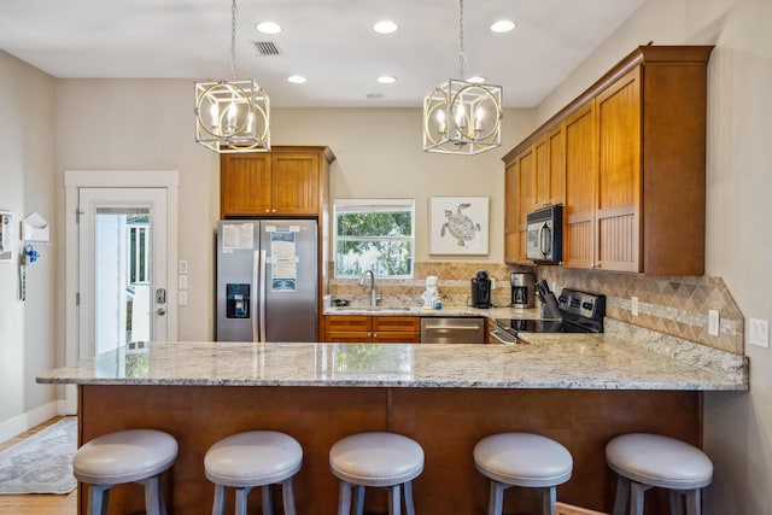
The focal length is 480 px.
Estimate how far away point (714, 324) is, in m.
2.252
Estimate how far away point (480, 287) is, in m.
4.910
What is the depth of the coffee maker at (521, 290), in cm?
493.8
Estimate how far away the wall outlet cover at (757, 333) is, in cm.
199.6
